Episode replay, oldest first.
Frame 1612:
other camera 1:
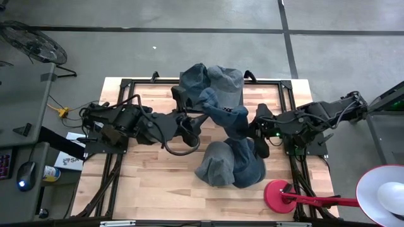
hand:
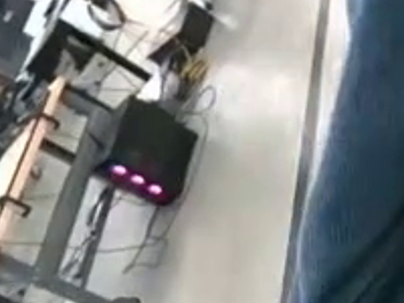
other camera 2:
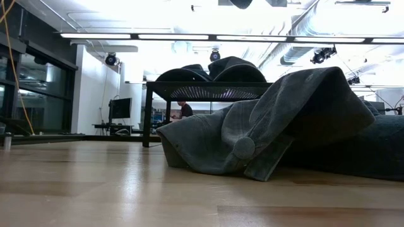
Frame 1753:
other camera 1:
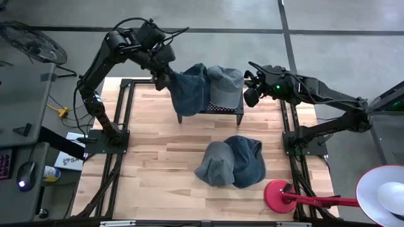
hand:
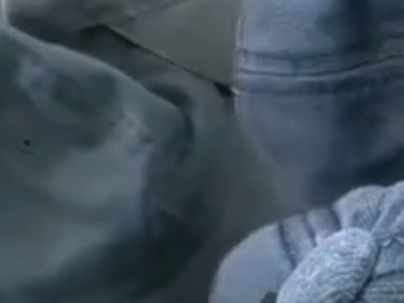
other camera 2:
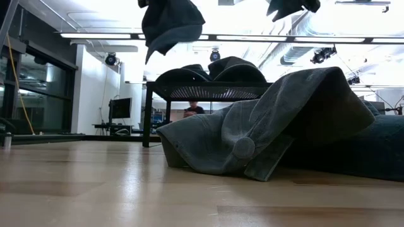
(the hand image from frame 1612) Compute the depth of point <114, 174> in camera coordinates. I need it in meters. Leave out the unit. 3.64
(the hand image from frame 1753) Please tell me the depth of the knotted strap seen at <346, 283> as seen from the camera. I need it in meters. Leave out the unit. 0.08
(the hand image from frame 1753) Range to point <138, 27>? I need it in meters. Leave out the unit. 0.33
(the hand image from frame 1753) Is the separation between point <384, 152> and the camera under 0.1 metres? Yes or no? no
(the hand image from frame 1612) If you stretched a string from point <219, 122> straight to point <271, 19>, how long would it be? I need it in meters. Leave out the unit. 0.69
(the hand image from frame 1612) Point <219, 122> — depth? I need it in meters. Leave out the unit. 3.80
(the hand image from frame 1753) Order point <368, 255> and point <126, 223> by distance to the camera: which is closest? point <368, 255>
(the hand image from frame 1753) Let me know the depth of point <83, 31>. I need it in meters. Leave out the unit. 0.33
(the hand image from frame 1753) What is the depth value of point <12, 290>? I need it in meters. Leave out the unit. 0.27
